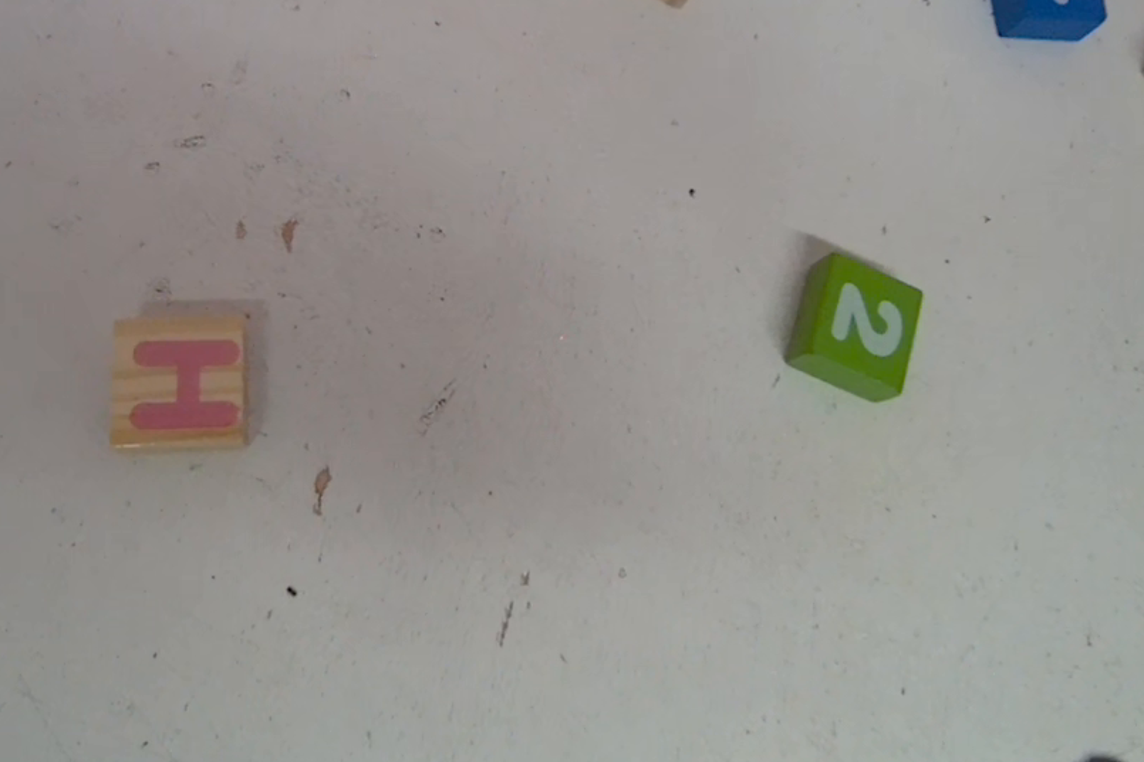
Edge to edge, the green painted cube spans 33 mm.
